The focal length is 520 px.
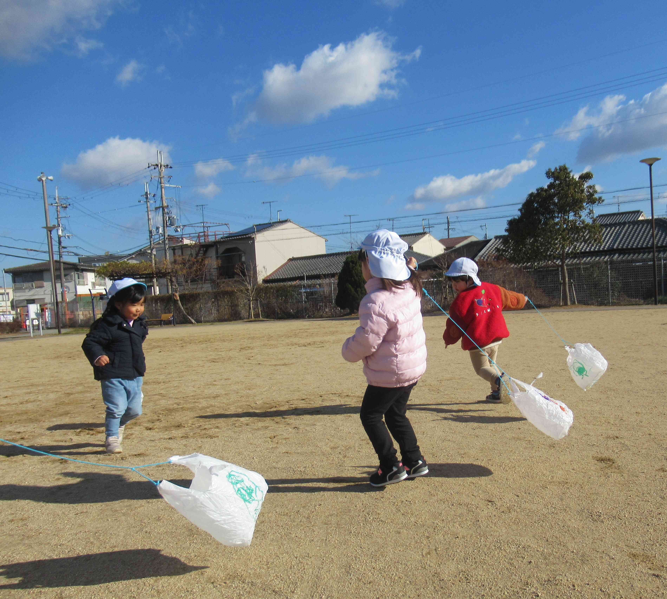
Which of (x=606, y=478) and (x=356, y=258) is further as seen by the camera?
(x=356, y=258)

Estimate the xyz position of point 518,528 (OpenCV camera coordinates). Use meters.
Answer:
(0.93, 1.14, 2.60)

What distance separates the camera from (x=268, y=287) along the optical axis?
99.5 ft

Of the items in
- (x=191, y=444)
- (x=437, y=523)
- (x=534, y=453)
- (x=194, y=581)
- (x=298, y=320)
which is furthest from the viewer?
(x=298, y=320)

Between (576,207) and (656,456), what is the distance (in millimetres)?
20020

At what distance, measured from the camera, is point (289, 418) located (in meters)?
5.09

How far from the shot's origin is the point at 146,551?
2592 millimetres

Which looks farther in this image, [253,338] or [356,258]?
[356,258]

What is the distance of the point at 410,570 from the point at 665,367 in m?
5.72

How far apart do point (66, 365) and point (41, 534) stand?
8854mm

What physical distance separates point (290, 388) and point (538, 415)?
373 centimetres

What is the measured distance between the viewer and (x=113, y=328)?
4.31 metres

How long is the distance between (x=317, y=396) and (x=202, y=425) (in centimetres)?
151

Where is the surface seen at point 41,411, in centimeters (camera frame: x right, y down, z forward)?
(-346, 133, 616)

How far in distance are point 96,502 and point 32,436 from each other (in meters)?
2.27

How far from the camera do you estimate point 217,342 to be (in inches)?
578

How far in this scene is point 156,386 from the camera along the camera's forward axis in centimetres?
753

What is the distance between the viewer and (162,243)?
51062 mm

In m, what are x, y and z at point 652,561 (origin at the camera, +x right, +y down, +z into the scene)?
(1.37, 1.13, 2.24)

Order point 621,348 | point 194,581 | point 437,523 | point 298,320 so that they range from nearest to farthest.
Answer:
1. point 194,581
2. point 437,523
3. point 621,348
4. point 298,320

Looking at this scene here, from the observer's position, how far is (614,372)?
6.40m

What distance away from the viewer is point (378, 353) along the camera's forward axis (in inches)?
122

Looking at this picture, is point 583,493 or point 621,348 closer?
point 583,493
